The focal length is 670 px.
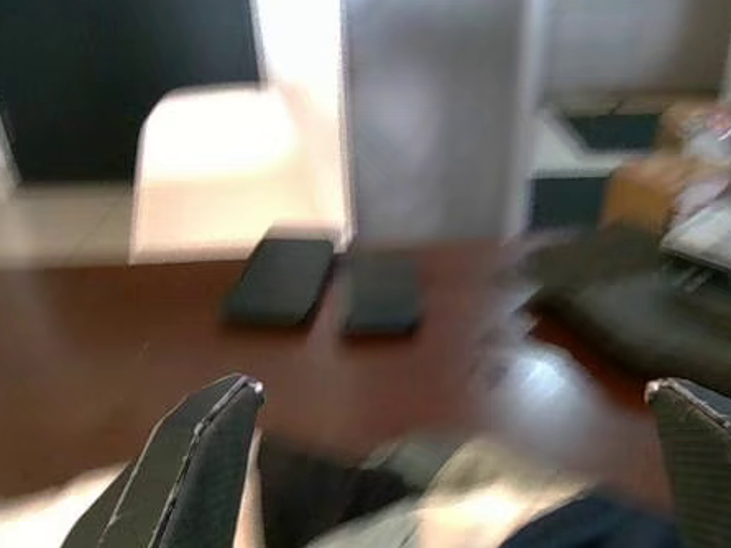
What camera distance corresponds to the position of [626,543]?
0.675 ft

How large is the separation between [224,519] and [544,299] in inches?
18.46

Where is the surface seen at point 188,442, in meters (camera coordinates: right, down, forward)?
(-0.022, 0.021, 0.085)

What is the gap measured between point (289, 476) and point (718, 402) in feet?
0.633

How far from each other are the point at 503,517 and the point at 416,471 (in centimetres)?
4.1

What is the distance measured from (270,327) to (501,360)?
17.8cm

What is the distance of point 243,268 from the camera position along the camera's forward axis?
0.586 meters

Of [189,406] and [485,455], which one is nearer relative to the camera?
[189,406]

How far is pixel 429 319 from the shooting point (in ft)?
1.720

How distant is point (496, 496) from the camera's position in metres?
0.235

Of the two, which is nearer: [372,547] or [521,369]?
[372,547]

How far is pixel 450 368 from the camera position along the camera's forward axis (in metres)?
0.470

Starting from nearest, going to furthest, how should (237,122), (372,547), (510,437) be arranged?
(372,547) < (510,437) < (237,122)

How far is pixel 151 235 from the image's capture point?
93.3 cm

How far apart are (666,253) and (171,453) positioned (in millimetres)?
511

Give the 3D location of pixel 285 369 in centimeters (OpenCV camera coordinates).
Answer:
(-5.6, 6.8, 47.7)

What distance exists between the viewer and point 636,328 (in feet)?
1.519

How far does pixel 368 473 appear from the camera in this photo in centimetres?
25.5

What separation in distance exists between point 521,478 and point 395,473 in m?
0.048

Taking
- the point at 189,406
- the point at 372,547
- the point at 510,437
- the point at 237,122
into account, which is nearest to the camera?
the point at 189,406

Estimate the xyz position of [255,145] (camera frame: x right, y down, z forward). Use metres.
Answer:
(-0.157, -0.185, 0.996)

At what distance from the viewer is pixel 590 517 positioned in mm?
215
